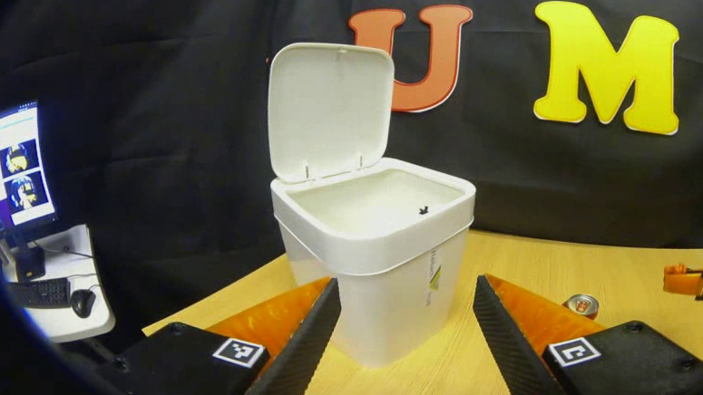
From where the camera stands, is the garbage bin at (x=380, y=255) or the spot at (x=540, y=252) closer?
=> the garbage bin at (x=380, y=255)
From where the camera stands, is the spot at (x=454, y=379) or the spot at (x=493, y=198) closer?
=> the spot at (x=454, y=379)
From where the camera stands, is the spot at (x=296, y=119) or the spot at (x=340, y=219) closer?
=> the spot at (x=296, y=119)
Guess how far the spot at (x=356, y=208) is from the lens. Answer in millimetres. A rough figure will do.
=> around 445 mm
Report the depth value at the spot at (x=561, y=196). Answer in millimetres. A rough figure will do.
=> around 504 mm
